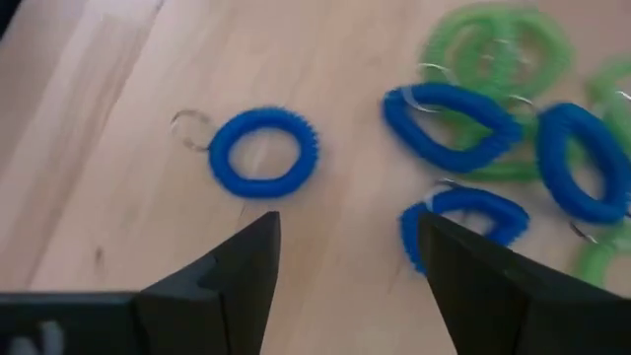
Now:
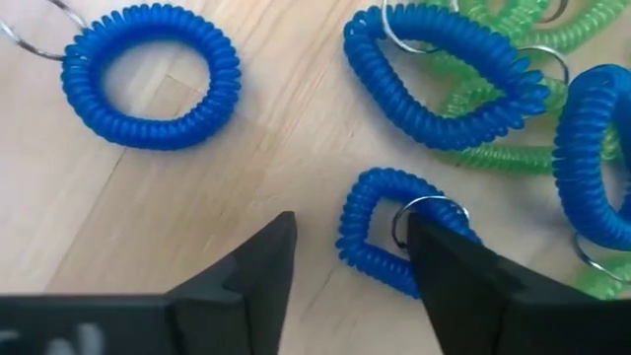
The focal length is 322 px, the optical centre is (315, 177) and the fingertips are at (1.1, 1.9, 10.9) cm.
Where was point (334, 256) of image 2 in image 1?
[400, 255]
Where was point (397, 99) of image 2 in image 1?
[424, 143]
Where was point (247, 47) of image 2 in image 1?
[320, 123]
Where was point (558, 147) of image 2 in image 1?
[540, 160]
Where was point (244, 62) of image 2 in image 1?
[319, 134]
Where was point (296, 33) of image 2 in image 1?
[350, 110]
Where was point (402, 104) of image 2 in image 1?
[429, 146]
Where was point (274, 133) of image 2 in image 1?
[344, 178]
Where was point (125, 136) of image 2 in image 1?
[246, 191]
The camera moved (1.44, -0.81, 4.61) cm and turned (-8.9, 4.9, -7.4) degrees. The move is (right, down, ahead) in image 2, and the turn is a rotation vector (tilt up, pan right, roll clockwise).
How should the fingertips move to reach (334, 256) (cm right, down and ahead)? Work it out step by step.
In image 1: (400, 255)
Lens distortion: small
With the camera's turn undone = (400, 255) rotated by (8.9, -4.9, 7.4) degrees = (362, 211)
Parallax in y = 211 - 256 = -45 px
Pixels from centre = 211 - 177 = 34 px
Depth = (focal length * move down - pixels from centre * move ahead) / parallax = (322 * (-0.81) - 34 * 4.61) / (-45) = (-260.82 - 156.74) / (-45) = -417.56 / (-45) = 9.3 cm
Right of the camera = (x - centre x) * depth / focal length = (334 - 315) * 9.3 / 322 = 0.5 cm
Down from the camera = (y - centre y) * depth / focal length = (256 - 177) * 9.3 / 322 = 2.3 cm
From the fingertips = (right, down, depth) - fingertips = (0.5, 2.3, 9.3) - (1.1, 1.9, 10.9) = (-0.6, 0.4, -1.6) cm
Would the fingertips close on that exact spot? yes
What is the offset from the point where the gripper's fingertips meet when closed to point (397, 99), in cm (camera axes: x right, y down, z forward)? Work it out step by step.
In image 1: (424, 143)
Lens distortion: small
With the camera's turn undone = (424, 143) rotated by (8.9, -4.9, 7.4) degrees = (403, 106)
Parallax in y = 106 - 99 = 7 px, too small to triangulate
Depth by eye ≈ 9.1 cm
Right of the camera = (x - centre x) * depth / focal length = (397 - 315) * 9.1 / 322 = 2.3 cm
Down from the camera = (y - centre y) * depth / focal length = (99 - 177) * 9.1 / 322 = -2.2 cm
From the fingertips = (right, down, depth) - fingertips = (2.3, -2.2, 9.1) - (1.1, 1.9, 10.9) = (1.2, -4.1, -1.8) cm
Would the fingertips close on that exact spot? no
